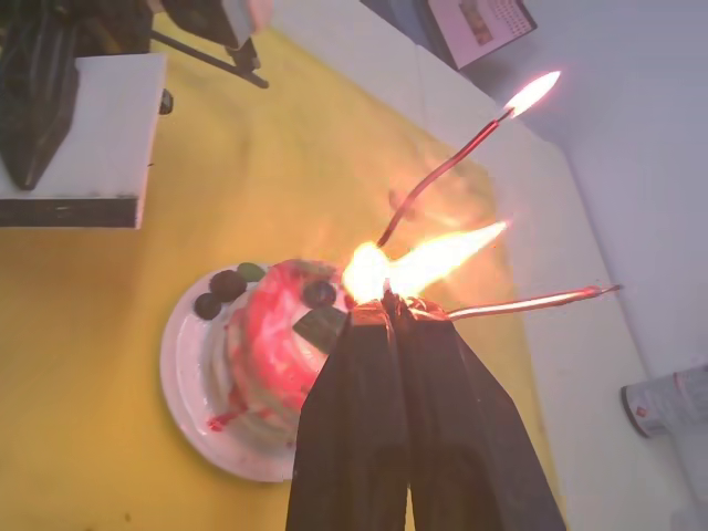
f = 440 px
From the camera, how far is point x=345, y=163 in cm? About 41.0 cm
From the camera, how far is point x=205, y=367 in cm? About 21.0 cm
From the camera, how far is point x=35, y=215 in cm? About 15.6 cm
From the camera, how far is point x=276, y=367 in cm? About 17.9 cm
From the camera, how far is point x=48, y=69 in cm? About 15.8 cm
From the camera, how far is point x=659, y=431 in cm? About 54.2 cm
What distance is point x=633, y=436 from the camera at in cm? About 50.9 cm
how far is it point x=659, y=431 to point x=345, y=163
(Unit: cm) About 52.1 cm
